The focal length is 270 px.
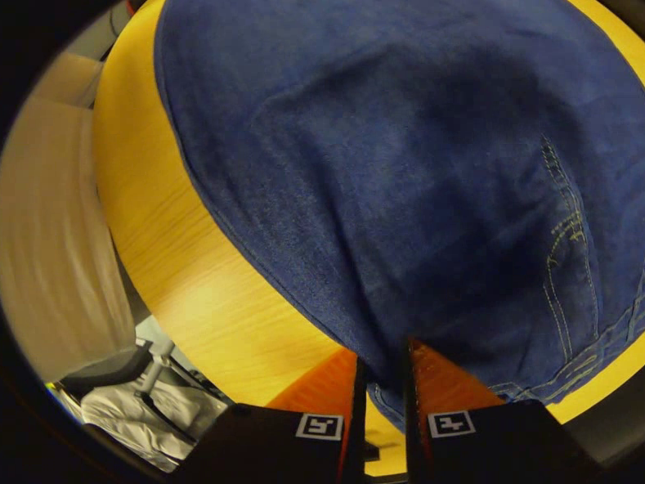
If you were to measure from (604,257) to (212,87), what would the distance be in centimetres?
26.3

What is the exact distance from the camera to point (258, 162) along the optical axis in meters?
0.120

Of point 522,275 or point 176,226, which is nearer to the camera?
point 522,275

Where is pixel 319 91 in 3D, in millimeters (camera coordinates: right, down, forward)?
(-6, -82, 108)

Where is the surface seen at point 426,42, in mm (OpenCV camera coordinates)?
(46, -120, 91)

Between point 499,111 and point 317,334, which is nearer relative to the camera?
point 499,111

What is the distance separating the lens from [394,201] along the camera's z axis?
0.364 feet

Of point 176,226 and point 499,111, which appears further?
point 176,226

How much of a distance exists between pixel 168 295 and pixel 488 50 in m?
0.260

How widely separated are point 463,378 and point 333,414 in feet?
0.184

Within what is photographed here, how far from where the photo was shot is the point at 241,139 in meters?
0.121

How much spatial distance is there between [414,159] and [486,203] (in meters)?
0.041

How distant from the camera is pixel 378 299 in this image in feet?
0.395

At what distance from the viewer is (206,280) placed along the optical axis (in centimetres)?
14.2

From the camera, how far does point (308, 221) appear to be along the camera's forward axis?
4.65 inches

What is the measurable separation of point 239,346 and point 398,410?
0.356ft

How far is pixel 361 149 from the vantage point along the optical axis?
0.360ft

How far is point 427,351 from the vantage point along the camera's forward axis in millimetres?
110

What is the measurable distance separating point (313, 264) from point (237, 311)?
0.061 meters

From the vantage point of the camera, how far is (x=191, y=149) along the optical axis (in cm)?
12.4

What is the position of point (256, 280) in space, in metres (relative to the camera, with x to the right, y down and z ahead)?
(-0.035, 0.022, 0.133)
